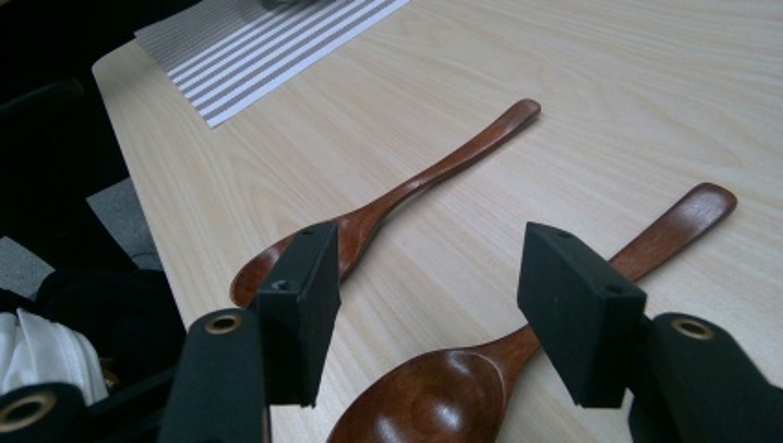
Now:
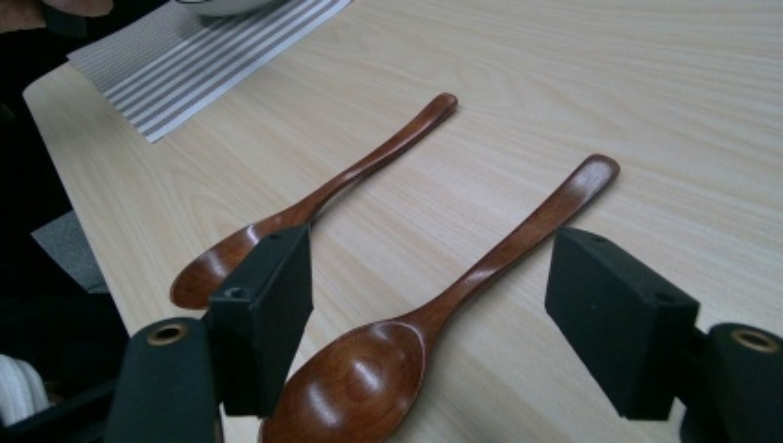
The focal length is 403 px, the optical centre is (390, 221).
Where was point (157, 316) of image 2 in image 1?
[214, 307]
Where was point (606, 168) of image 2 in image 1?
[721, 200]
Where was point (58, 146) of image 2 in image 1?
[122, 123]
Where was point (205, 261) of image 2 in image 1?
[265, 259]
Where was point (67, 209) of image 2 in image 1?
[121, 178]
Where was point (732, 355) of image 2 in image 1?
on the gripper
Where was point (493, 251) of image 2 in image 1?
hidden
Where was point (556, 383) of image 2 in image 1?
out of view
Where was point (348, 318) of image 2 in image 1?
[415, 338]
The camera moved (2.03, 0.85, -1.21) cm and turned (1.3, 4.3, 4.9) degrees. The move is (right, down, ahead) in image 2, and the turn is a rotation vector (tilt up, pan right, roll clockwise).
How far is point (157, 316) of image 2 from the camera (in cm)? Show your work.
Same point in image 1: (214, 307)
Lens distortion: small
Corrected for the turn = (214, 307) rotated by (-1.3, -4.3, -4.9) degrees = (184, 337)
Parallax in x = 184 - 157 = 27 px
Pixels from centre = 184 - 390 = -206 px
Depth = (focal length * move right - pixels from centre * move ahead) / parallax = (403 * 2.03 - (-206) * (-1.21)) / 27 = (818.09 - 249.26) / 27 = 568.83 / 27 = 21.1 cm
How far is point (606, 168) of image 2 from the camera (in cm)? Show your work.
Same point in image 1: (721, 200)
Lens distortion: small
Corrected for the turn = (721, 200) rotated by (-1.3, -4.3, -4.9) degrees = (670, 185)
Parallax in x = 670 - 606 = 64 px
Pixels from centre = 670 - 390 = 280 px
Depth = (focal length * move right - pixels from centre * move ahead) / parallax = (403 * 2.03 - 280 * (-1.21)) / 64 = (818.09 - (-338.8)) / 64 = 1156.89 / 64 = 18.1 cm
